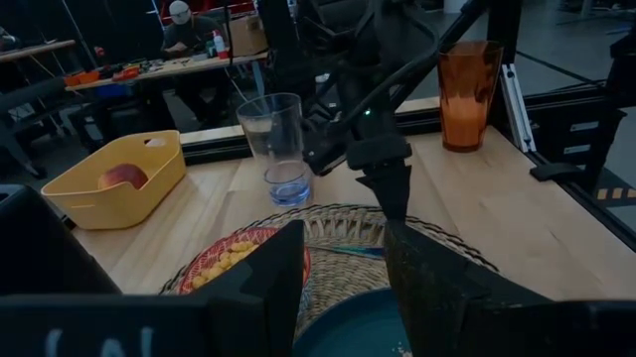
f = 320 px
Going by the picture, should the yellow bin seen at x=113, y=207 be shifted right or left to make it less off-centre?
=> right
Which side of the orange tumbler seen at x=469, y=64, right or left in the image, would need padding to protect it from a sideways knock against the apple seen at x=124, y=173?
=> left
If someone meant to list the apple seen at x=124, y=173 and the orange tumbler seen at x=469, y=64 from right to left but mistakenly went left to right, which would they name first, the apple seen at x=124, y=173 or the orange tumbler seen at x=469, y=64?
=> the apple
If this image were projected onto a see-through screen, is the yellow bin seen at x=113, y=207 on the left or right for viewers behind the screen?
=> right
